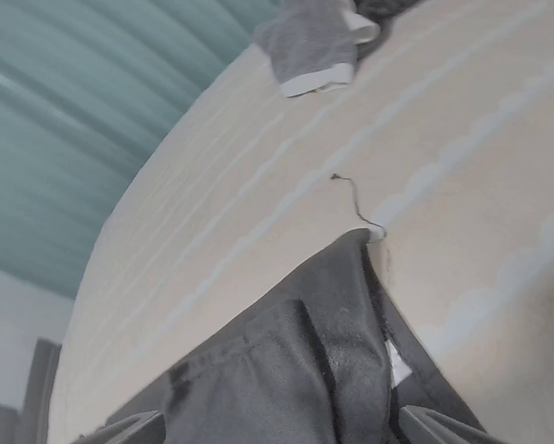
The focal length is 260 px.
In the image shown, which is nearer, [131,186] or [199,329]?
[199,329]

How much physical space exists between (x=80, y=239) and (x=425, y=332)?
2306 mm

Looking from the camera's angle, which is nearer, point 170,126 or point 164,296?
point 164,296

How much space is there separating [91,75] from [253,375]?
1724 mm

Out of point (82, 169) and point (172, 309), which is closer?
point (172, 309)

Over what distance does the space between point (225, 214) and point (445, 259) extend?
0.734 ft

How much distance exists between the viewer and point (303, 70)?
0.31 m

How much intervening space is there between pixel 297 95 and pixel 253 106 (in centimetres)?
12.0

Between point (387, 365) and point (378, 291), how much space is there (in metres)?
0.04

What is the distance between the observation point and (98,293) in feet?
1.98

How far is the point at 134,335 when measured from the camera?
307 millimetres

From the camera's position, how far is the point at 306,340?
4.89 inches

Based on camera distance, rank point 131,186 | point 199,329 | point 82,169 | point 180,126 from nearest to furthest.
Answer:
point 199,329, point 180,126, point 131,186, point 82,169

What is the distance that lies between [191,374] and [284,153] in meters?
0.22

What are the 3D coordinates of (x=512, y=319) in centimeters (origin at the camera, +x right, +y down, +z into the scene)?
(9.8, 3.3, 7.8)

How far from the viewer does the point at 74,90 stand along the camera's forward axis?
1198 mm

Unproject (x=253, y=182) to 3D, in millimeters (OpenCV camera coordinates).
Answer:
(-24, -43, 281)

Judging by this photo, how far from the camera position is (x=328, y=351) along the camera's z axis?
4.53 inches

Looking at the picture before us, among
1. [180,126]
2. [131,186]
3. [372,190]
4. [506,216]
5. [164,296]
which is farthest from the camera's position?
[131,186]

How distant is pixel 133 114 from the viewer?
1397mm

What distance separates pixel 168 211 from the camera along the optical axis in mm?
453

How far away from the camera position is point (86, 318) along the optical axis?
60.1cm

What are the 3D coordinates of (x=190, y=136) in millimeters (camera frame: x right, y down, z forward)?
(-230, -235, 685)
